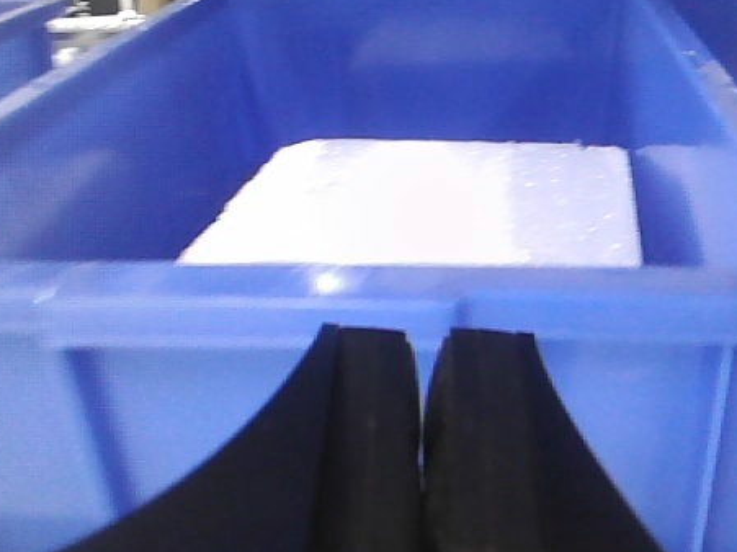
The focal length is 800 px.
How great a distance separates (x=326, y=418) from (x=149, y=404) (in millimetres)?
182

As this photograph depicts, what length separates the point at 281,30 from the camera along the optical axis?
0.65 m

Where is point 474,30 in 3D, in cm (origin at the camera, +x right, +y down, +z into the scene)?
(8.5, -19.7, 62.9)

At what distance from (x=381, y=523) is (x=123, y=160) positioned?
41.8 cm

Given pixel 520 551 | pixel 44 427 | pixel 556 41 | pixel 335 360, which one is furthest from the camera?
pixel 556 41

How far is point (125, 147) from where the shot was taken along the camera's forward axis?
1.535 feet

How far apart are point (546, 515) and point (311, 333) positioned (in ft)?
0.48

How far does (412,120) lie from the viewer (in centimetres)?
67.7

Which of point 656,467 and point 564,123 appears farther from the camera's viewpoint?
point 564,123

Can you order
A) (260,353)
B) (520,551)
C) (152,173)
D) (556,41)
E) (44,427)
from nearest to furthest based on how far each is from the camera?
(520,551) < (260,353) < (44,427) < (152,173) < (556,41)

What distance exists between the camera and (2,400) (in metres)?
0.28

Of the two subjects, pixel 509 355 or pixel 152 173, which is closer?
pixel 509 355

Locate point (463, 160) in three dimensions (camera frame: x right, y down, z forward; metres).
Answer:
(0.063, -0.076, 0.525)

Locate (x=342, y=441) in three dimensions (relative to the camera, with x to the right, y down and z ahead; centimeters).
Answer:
(-0.3, 1.8, 9.2)

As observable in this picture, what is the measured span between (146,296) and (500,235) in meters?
0.24

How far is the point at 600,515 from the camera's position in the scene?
84mm

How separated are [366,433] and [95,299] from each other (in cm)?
15.8

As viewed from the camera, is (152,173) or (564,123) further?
(564,123)

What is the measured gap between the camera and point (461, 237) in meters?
0.43

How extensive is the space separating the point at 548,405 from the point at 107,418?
0.660 feet

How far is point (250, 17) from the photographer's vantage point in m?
0.65

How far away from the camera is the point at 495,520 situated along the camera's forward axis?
0.08 meters

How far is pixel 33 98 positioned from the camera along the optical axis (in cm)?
38.4
